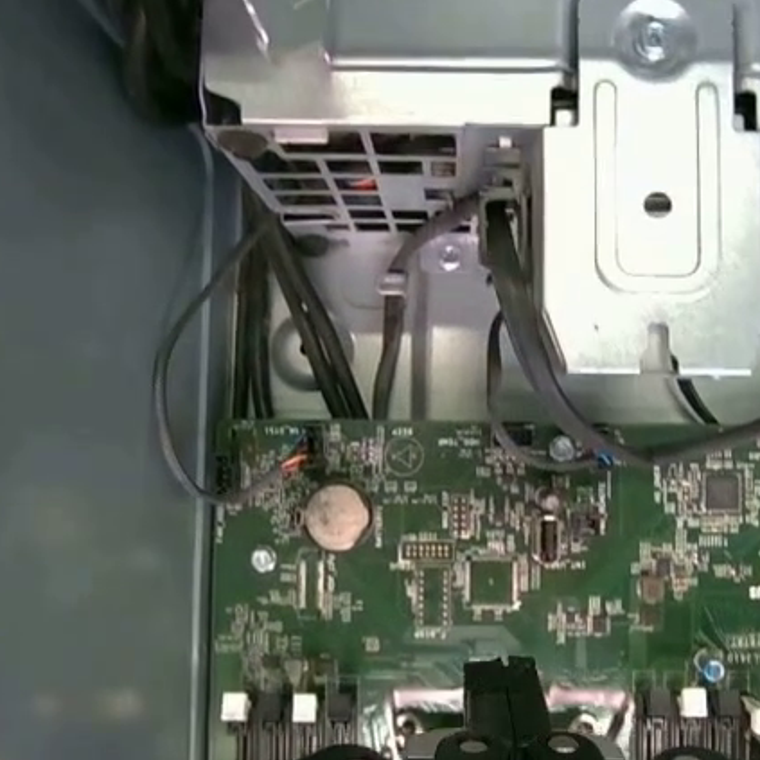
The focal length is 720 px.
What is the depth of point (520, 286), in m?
0.158
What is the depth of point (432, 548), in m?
0.226
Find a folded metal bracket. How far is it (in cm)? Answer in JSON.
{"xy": [656, 207], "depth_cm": 15.1}
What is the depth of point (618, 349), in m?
0.148
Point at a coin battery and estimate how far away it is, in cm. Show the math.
Location: (340, 516)
Edges: (315, 541), (357, 491)
Span in the image = √((357 - 315)² + (541 - 491)²) = 65 px
Real span ≈ 2.0 cm
Depth = focal length × real span / span in the image = 720 × 2.0 / 65 = 22.2 cm
